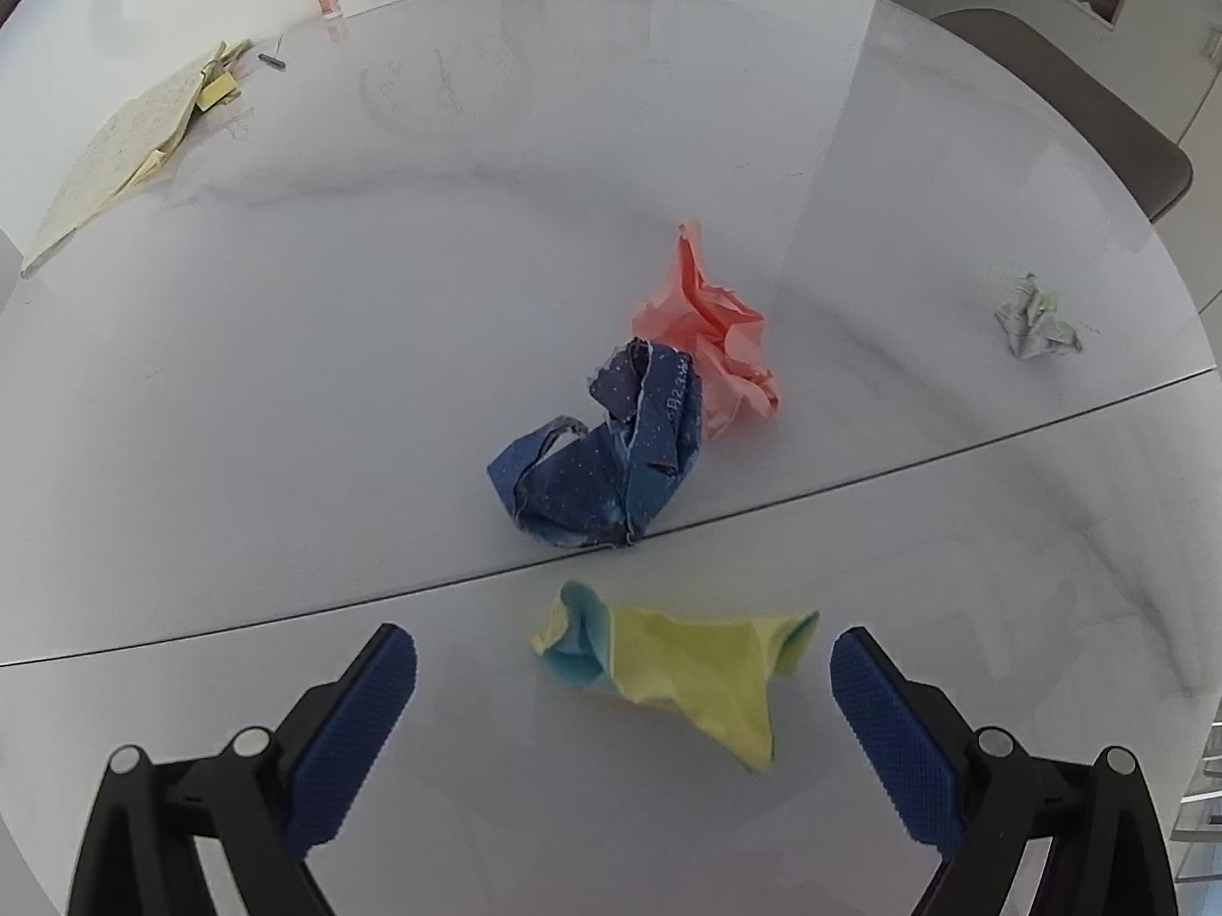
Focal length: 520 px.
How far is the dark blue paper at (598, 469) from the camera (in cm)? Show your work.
Real size ≈ 4.9 cm
Endpoints: (527, 532), (699, 382)
Apparent size = sqrt((699 - 527)^2 + (532 - 382)^2) = 228 px
Depth = focal length * real size / apparent size = 520 * 4.9 / 228 = 11.2 cm
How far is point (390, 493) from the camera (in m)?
0.13
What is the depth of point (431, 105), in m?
0.20
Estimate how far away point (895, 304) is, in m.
0.15
